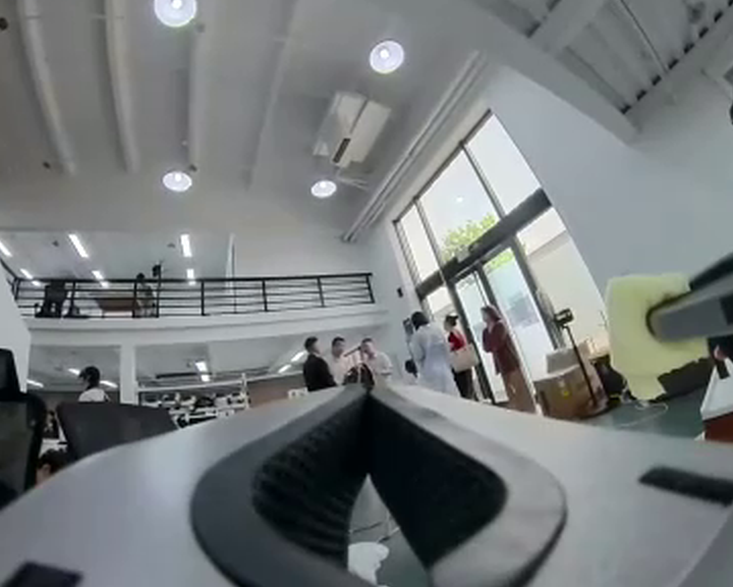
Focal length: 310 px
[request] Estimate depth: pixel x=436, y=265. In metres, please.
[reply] 5.973
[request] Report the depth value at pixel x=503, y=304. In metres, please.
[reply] 4.685
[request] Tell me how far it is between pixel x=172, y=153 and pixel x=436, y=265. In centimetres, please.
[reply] 579.6
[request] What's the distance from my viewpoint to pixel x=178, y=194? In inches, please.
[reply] 218.3
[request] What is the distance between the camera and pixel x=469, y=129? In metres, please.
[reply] 4.720
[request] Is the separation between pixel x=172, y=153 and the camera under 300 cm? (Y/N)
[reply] N
